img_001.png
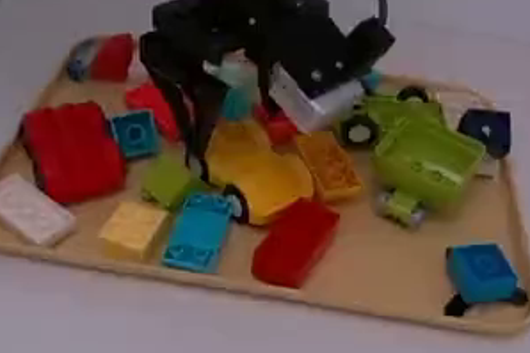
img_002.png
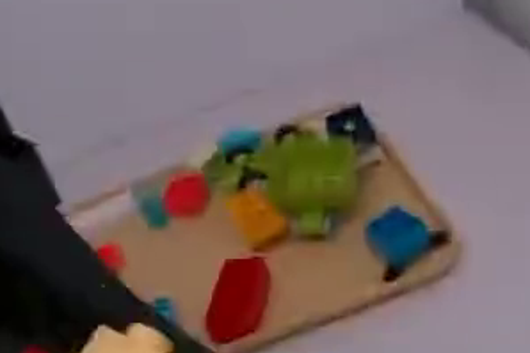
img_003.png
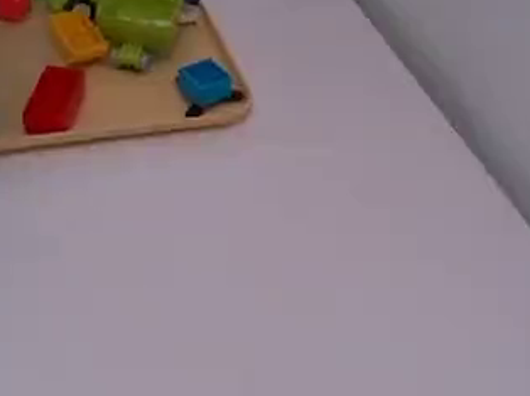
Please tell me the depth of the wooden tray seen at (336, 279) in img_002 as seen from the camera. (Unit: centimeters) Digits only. 49.7
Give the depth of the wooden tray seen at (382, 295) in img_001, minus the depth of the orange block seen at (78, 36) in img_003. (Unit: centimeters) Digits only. -12.2
